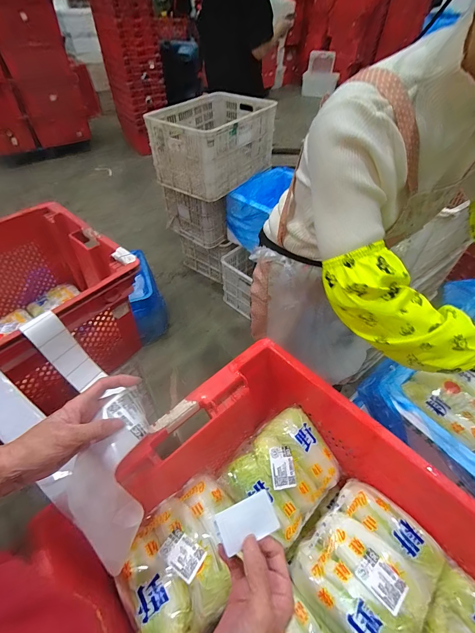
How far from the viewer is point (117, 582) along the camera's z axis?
0.39 metres

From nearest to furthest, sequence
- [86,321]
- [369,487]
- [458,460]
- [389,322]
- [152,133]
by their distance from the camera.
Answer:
1. [389,322]
2. [369,487]
3. [458,460]
4. [86,321]
5. [152,133]

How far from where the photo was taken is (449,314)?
44.5cm

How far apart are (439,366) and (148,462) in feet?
1.49

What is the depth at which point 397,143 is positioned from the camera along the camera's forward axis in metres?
0.39

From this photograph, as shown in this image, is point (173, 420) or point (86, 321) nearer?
point (173, 420)

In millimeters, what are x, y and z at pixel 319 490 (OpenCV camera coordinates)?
(134, 282, 477)

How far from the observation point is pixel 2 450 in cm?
29.3

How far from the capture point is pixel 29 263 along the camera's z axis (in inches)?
35.61

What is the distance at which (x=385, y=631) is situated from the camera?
0.36 metres

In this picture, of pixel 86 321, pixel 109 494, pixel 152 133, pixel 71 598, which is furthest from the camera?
pixel 152 133

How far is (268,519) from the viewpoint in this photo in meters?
0.30

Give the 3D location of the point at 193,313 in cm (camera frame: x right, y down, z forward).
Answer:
(-28.0, -2.1, 188.2)

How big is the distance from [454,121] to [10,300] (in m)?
1.14

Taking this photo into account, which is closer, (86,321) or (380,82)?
(380,82)

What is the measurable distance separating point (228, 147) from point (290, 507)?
1.43 m

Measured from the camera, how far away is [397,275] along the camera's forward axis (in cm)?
41.1

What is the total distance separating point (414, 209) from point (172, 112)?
150.0cm

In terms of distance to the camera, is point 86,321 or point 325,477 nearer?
point 325,477

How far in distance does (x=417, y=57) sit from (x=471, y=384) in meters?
0.60

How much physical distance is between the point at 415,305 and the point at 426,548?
34.7 cm

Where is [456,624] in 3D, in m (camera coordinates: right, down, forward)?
(0.280, 0.392, 0.374)

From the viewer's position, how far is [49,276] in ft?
3.13
